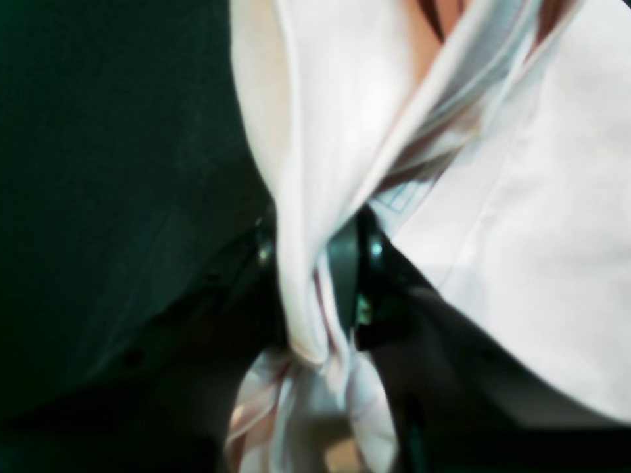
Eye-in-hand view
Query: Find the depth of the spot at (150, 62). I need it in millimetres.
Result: 184 millimetres
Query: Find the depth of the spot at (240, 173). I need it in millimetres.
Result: 177 millimetres
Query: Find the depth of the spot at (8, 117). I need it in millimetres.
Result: 204 millimetres
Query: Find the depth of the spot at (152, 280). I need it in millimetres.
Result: 191 millimetres
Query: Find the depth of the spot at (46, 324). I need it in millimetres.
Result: 206 millimetres
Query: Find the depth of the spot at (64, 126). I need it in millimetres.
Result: 197 millimetres
